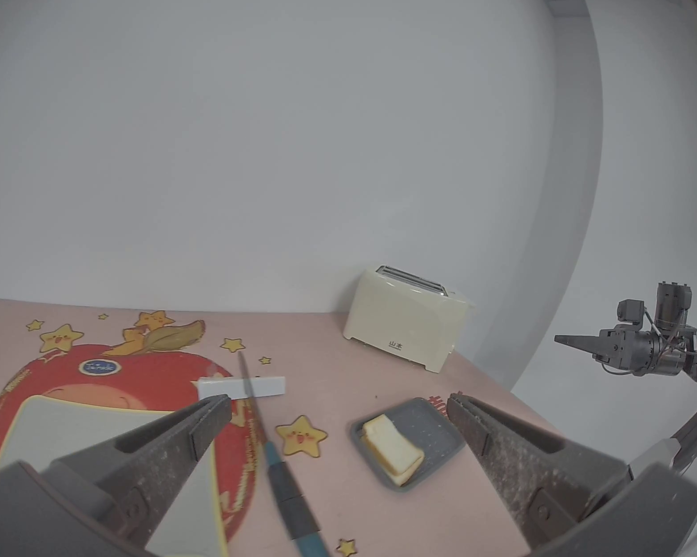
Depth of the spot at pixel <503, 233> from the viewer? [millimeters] 916 millimeters
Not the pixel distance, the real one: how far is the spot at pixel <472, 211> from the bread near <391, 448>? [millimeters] 766 millimeters
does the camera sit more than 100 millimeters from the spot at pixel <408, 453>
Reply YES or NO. YES
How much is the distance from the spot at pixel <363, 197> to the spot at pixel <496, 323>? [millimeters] 1103 millimeters
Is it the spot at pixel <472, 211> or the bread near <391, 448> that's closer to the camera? The bread near <391, 448>
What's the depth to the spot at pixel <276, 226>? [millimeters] 444 millimeters
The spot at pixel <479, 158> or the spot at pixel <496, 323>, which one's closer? The spot at pixel <479, 158>
